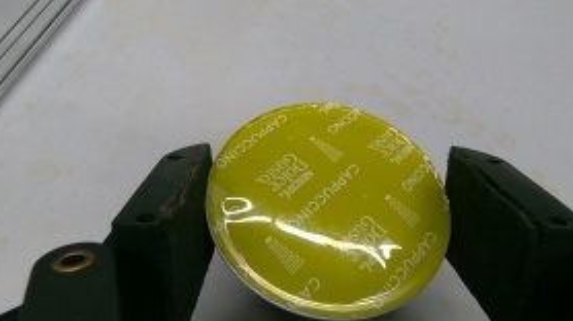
Is the yellow-lidded capsule at <328, 208>'s width under 6 centimeters?
=> Yes
